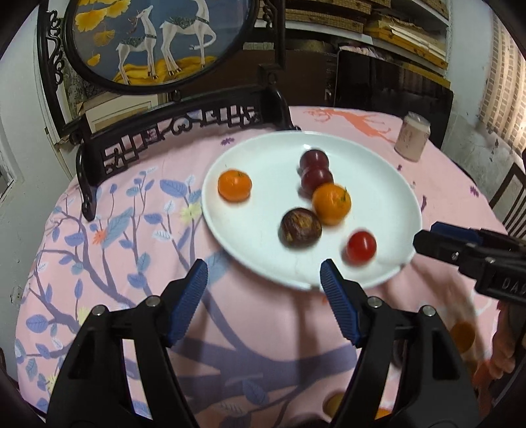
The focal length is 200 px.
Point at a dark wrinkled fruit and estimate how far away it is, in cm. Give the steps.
Position in the image: (300, 230)
Edges: (280, 227), (321, 227)
Size in the image = 321 - 280 = 41 px
True size ~ 3.9 cm
Depth = focal length * true size / size in the image = 200 * 3.9 / 41 = 19.0 cm
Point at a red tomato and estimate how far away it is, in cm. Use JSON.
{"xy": [360, 249], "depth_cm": 16.0}
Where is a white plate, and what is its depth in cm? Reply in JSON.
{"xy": [386, 208], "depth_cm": 22.4}
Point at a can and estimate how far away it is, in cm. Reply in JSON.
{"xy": [415, 131], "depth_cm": 28.8}
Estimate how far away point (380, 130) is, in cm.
42.0
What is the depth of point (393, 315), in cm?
6.1
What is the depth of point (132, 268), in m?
0.173
